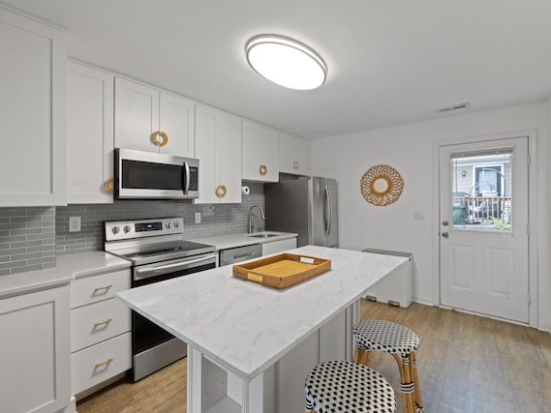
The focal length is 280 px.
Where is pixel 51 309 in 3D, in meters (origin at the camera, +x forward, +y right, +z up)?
(1.54, -1.26, -0.58)

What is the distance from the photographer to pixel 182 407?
1749mm

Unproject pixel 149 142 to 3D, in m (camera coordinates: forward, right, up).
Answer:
(2.37, -1.08, 0.55)

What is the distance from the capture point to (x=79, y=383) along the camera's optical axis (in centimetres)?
174

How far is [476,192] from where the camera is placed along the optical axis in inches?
125

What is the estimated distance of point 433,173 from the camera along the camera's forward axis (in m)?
3.44

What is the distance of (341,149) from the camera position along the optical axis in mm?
4201

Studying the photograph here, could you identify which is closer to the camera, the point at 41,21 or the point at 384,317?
the point at 41,21

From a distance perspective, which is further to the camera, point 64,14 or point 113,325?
point 113,325

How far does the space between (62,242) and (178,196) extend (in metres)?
0.93

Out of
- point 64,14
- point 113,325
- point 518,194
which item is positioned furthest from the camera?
point 518,194

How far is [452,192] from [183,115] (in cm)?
316

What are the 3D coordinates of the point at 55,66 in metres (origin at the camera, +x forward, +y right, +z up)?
(1.62, -1.30, 0.83)

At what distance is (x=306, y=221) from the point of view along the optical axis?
360cm

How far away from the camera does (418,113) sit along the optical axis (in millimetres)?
3193

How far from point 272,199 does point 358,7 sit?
107 inches

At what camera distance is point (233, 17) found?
1.52 meters

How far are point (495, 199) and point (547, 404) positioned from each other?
6.56ft

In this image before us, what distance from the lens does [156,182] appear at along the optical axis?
237 centimetres

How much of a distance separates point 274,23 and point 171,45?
70 cm

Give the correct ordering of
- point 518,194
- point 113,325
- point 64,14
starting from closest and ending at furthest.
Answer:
point 64,14
point 113,325
point 518,194

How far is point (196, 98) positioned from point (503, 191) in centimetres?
339

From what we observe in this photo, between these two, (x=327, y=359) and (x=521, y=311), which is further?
(x=521, y=311)
